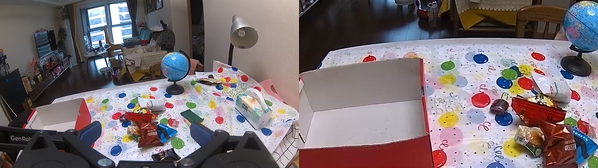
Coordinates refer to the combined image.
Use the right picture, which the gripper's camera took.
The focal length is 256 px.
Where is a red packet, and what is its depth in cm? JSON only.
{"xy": [532, 110], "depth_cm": 47.9}
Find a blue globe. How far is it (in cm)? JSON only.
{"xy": [588, 23], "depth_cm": 56.4}
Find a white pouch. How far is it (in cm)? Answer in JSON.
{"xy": [553, 88], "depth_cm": 51.3}
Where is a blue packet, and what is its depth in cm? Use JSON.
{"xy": [585, 144], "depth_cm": 45.0}
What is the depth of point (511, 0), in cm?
203.5
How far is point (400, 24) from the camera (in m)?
2.591
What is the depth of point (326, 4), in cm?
318.0
